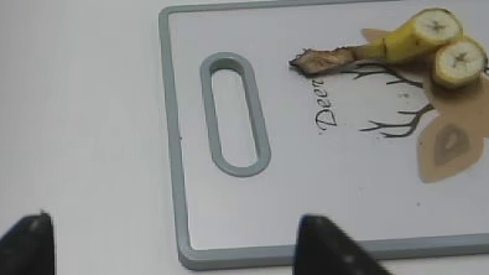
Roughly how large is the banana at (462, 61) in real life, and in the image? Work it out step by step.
True span ≈ 4.0 cm
Edges: (432, 76), (483, 51)
Span in pixels = sqrt((483 - 432)^2 + (76 - 51)^2) = 57 px
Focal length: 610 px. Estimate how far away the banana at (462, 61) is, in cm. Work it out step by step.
Distance = focal length * true span / span in pixels = 610 * 4.0 / 57 = 42.8 cm
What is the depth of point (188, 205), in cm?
38.5
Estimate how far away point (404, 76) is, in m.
0.449
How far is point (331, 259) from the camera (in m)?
0.097
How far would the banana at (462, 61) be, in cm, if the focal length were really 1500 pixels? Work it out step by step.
Distance = focal length * true span / span in pixels = 1500 * 4.0 / 57 = 105.3 cm
